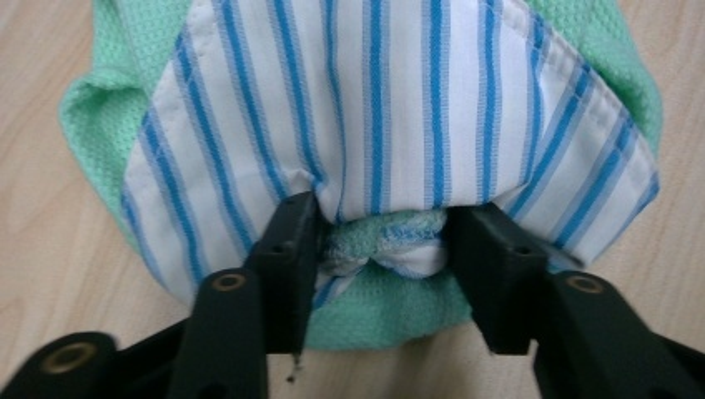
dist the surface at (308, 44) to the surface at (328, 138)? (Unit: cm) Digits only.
2.2
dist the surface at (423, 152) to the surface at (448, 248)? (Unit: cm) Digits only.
2.6
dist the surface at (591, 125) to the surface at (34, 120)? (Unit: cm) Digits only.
17.1
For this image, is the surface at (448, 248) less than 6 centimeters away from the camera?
No
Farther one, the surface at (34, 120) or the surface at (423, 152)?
surface at (34, 120)
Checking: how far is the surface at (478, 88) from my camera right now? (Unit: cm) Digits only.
8.0
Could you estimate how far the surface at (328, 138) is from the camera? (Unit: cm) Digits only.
8.7
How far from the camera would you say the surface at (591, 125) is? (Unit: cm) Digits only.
8.2
